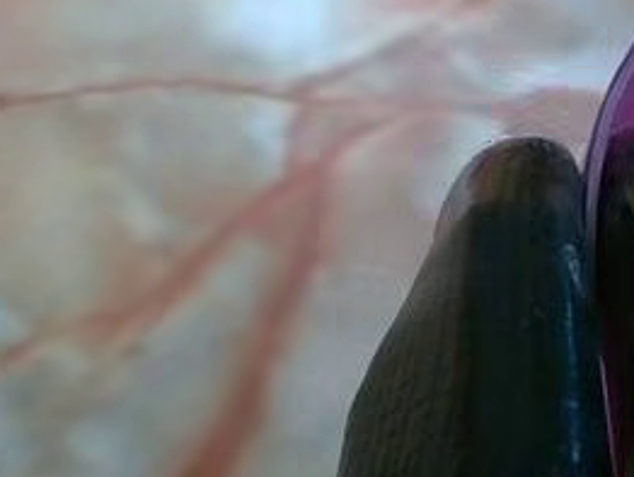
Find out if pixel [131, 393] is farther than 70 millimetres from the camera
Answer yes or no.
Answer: Yes.
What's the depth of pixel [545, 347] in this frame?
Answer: About 6.2 centimetres from the camera.
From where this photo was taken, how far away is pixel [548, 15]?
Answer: Around 17.1 centimetres.
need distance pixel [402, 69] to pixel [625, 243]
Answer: I'd say 10.3 centimetres.
